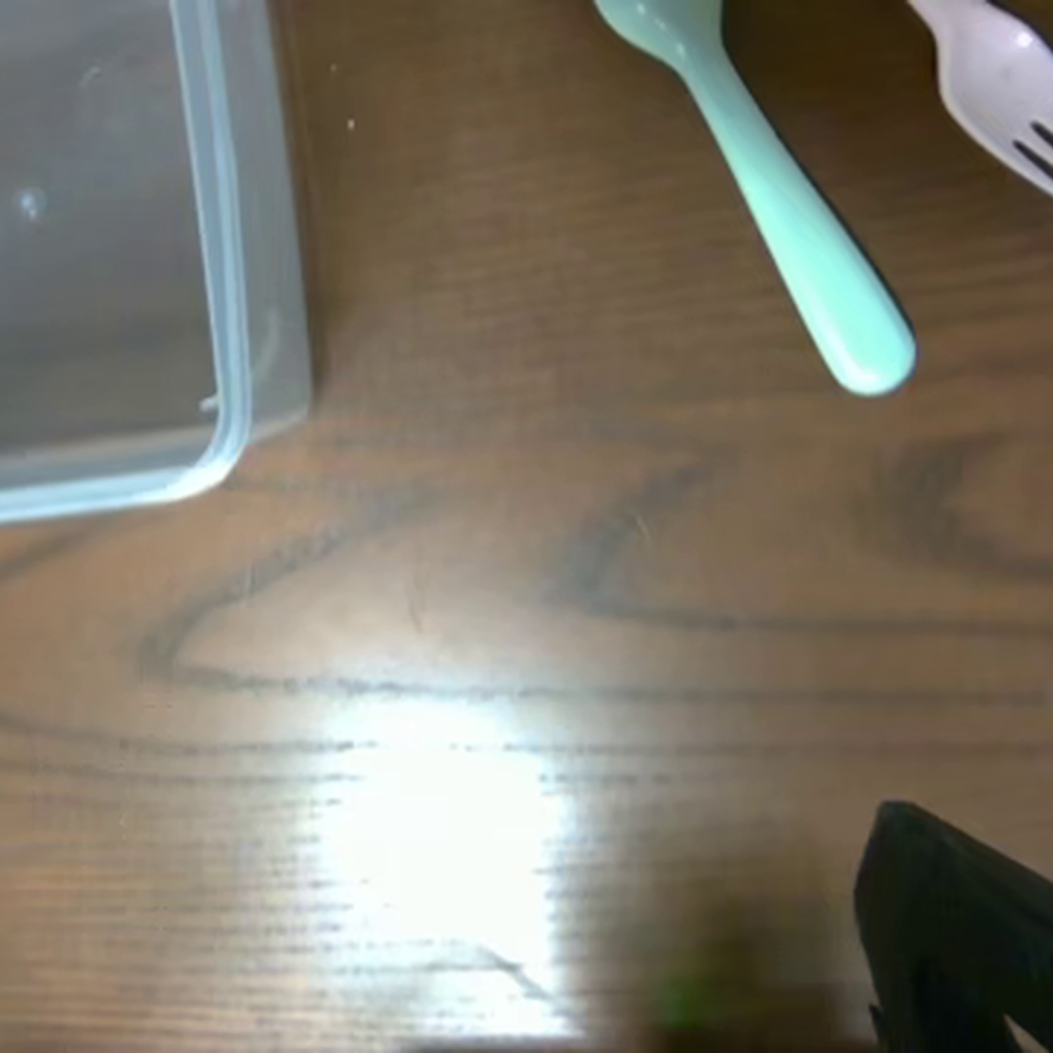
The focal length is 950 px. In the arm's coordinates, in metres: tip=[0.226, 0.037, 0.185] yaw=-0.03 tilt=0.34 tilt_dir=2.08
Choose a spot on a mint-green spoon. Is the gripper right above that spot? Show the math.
Mint-green spoon: at (805, 238)
Where the gripper would land: (512, 552)
Gap right in the image ≈ 0.077 m
Gap up in the image ≈ 0.090 m
Image right, in the arm's axes = (cos(yaw), sin(yaw)) = (cos(-0.03), sin(-0.03)) = (1.000, -0.030)
Image up, in the arm's axes = (-sin(yaw), cos(yaw)) = (0.030, 1.000)
Move = gap right · image right + gap up · image up = 0.077 · (1.000, -0.030) + 0.090 · (0.030, 1.000) = (0.080, 0.088) m
Target = tip + move = (0.226, 0.037) + (0.080, 0.088) = (0.306, 0.125) m
Distance to move = √(0.080² + 0.088²) = 0.119 m
Lined up (within 0.02 m)? 0.119 ≥ 0.02, so no
